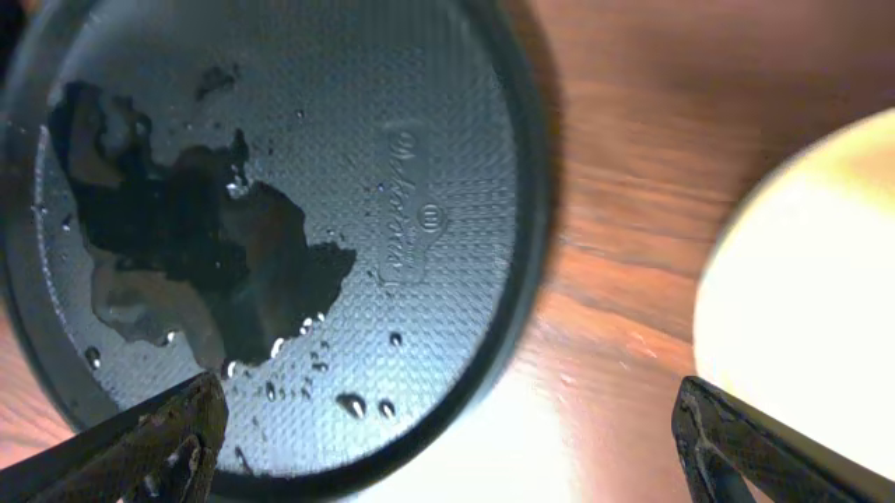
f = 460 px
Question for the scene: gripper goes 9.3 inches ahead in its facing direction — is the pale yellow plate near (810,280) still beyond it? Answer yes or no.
No
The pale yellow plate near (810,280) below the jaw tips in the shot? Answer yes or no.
No
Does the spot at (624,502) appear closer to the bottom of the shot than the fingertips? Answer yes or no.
Yes
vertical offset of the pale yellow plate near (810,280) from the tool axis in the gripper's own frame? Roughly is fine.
1 inch down
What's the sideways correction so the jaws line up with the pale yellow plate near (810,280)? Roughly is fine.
6 inches right
